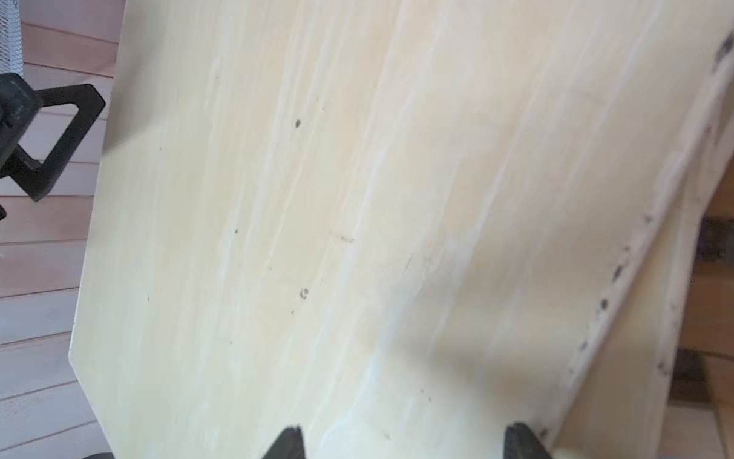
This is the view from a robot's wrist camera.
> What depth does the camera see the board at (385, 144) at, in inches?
5.0 inches
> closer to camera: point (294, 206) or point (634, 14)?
Point (634, 14)
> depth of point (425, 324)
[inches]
4.8 inches
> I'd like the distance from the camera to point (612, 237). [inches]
3.4 inches
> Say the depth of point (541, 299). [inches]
3.9 inches
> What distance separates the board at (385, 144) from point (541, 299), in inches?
2.5 inches
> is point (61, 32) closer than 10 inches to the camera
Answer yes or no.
No
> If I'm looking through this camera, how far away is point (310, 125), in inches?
6.1 inches
